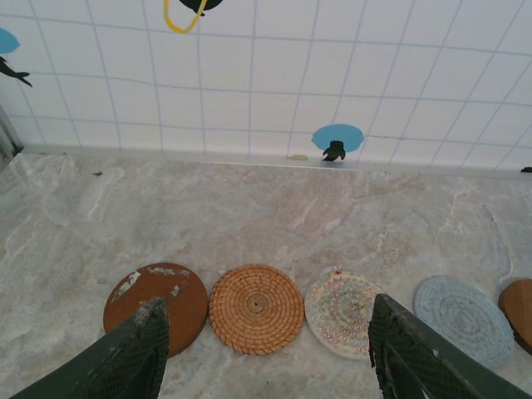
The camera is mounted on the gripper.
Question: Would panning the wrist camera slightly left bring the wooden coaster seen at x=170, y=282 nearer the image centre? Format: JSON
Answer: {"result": "yes"}

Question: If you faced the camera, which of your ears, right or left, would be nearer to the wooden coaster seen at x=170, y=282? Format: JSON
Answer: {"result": "right"}

